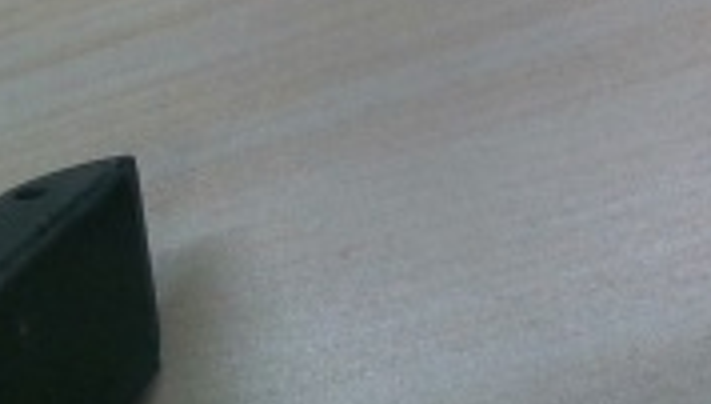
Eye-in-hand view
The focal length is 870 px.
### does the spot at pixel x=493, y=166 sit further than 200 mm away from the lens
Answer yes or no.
No

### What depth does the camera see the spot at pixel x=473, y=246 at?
123 mm

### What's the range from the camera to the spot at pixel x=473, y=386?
118 mm

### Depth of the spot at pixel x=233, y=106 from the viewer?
138 mm

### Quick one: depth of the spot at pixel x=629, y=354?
115 mm

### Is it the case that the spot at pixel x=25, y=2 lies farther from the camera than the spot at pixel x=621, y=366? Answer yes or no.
Yes

